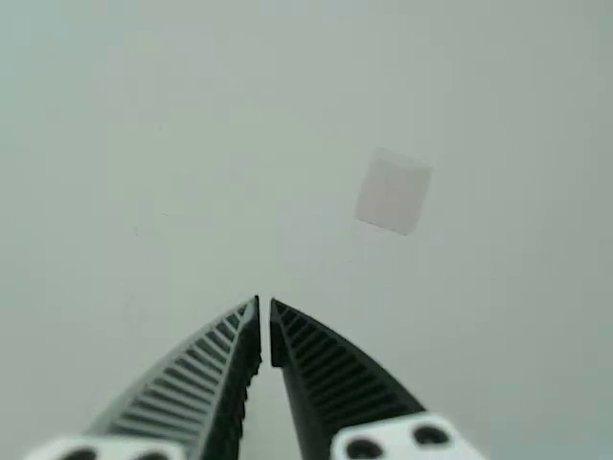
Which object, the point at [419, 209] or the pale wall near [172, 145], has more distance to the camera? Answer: point at [419, 209]
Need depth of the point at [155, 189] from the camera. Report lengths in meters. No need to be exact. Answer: 0.30
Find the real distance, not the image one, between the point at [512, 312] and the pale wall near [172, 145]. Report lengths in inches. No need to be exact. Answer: 13
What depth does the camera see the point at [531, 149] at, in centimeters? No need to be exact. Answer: 36
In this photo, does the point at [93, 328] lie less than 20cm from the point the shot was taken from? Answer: no
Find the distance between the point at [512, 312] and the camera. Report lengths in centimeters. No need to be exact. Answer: 40
